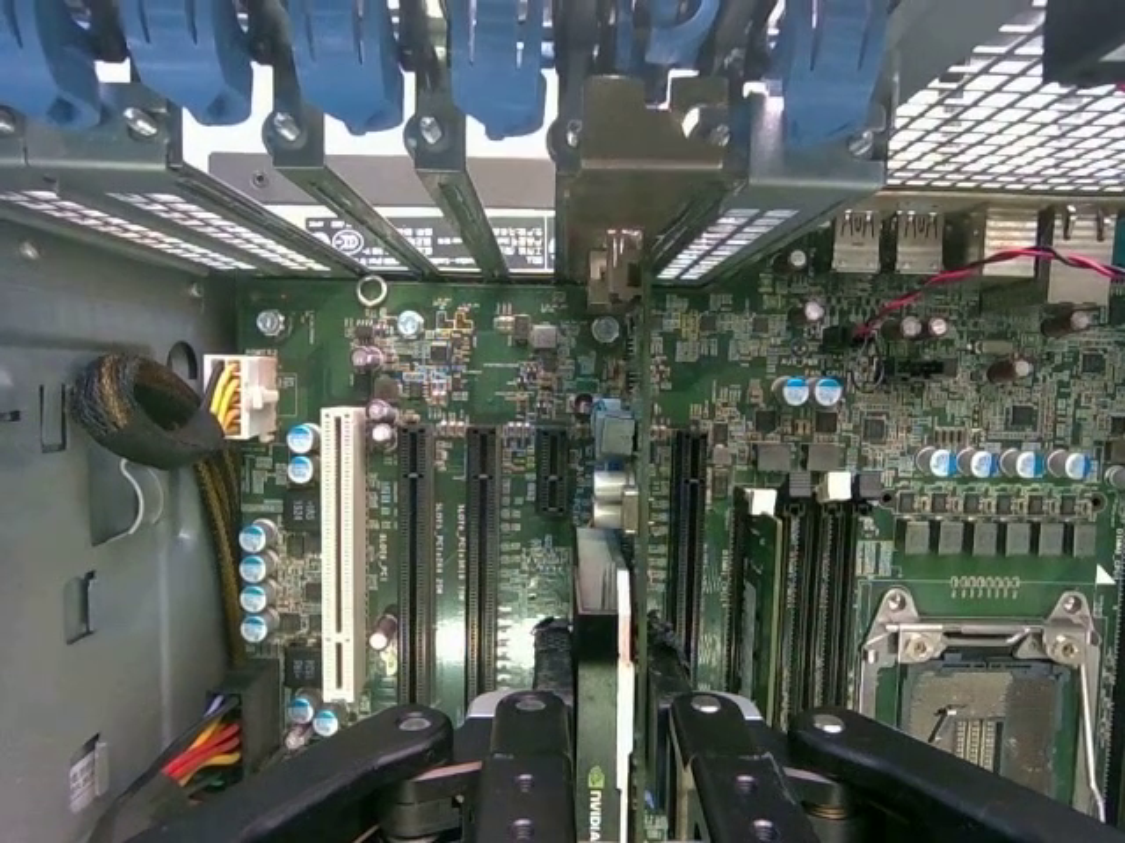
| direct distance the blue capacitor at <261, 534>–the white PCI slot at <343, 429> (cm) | 4.2 |
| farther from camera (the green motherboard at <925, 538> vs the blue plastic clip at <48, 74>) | green motherboard |
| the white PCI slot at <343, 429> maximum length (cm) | 8.6 |
